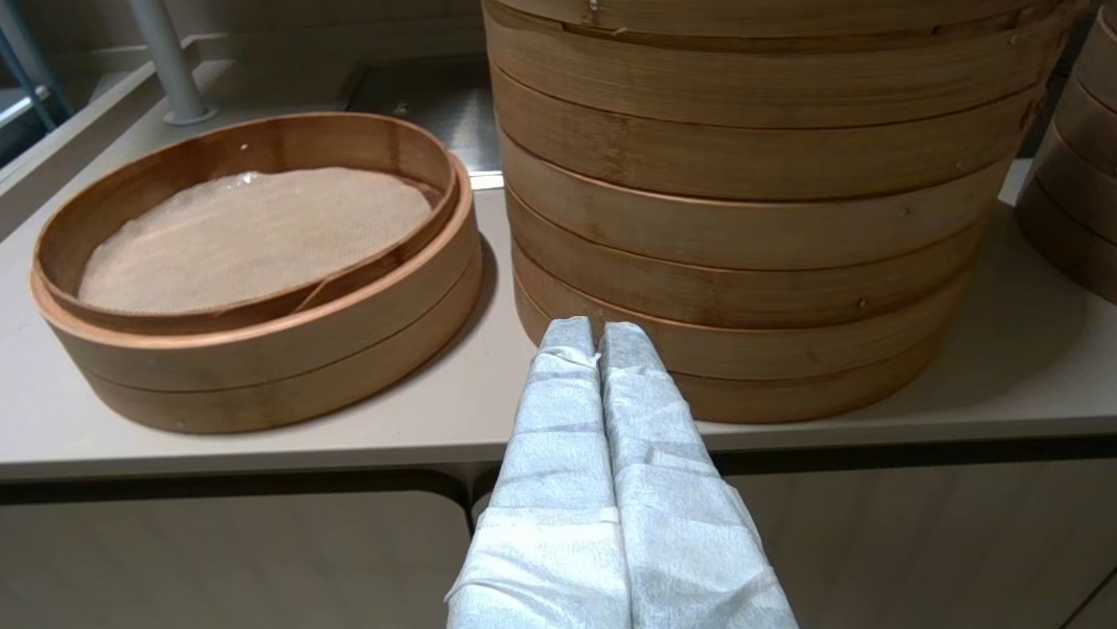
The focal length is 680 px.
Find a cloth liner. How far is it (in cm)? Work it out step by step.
Position in the image: (252, 237)
Edge pixels: (81, 276), (423, 194)
Size in the image = √((423 − 81)² + (276 − 194)²) = 352 px
True size ≈ 23.5 cm
Depth = focal length × true size / size in the image = 680 × 23.5 / 352 = 45.4 cm
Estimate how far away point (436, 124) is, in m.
0.707
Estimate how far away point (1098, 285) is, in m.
0.412
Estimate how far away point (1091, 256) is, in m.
0.412
